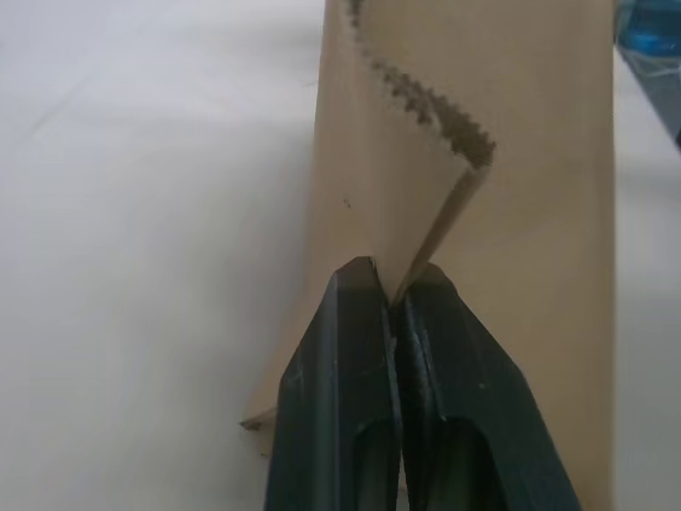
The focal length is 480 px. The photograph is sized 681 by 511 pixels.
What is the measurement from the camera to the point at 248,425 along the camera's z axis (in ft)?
0.472

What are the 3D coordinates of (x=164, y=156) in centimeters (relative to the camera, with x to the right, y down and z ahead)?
(-9.6, -5.5, 25.8)

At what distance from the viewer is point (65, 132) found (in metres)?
0.285

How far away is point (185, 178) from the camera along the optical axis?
24.2 centimetres

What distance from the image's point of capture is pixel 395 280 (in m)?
0.071

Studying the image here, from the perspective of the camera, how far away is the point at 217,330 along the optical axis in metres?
0.173

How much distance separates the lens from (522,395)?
0.203 feet

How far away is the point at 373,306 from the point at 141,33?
1.326ft

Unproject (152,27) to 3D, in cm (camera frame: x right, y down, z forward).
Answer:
(-15.7, -19.2, 39.0)

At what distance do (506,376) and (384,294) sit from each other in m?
0.021

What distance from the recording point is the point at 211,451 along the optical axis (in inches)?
5.62

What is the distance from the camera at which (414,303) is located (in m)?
0.069

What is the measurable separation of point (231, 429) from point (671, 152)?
0.237 metres

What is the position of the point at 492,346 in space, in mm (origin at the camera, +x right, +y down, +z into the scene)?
(21, 12, 65)

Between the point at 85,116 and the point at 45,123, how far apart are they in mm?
25

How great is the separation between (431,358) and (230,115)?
0.821 ft

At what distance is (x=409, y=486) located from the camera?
0.068 m
